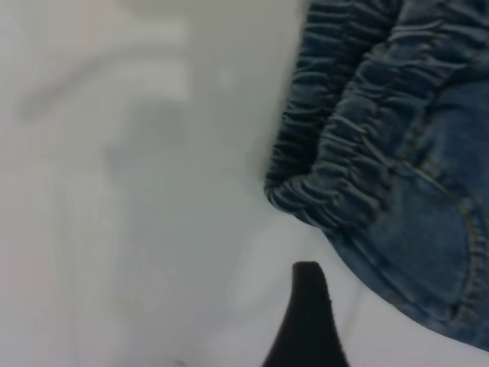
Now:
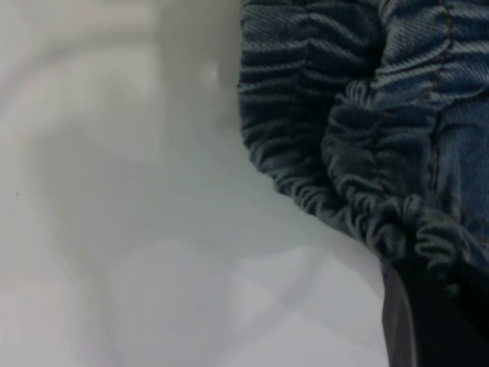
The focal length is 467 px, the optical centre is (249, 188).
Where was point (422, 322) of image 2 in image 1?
on the gripper
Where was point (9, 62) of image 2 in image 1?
out of view
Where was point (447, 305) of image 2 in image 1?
on the gripper
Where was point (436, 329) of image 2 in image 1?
on the gripper
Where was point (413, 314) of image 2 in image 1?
on the gripper
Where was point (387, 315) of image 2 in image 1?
on the gripper
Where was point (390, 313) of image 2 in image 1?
on the gripper
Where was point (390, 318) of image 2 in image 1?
on the gripper
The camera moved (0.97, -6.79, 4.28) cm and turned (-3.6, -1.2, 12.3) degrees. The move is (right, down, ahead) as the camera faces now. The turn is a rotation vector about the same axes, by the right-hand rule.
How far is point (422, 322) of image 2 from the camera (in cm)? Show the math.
In image 1: it moves with the camera, so can't triangulate
Depth: about 9.5 cm
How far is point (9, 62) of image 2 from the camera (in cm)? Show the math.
In image 1: out of view, so can't triangulate
Depth: about 18.2 cm
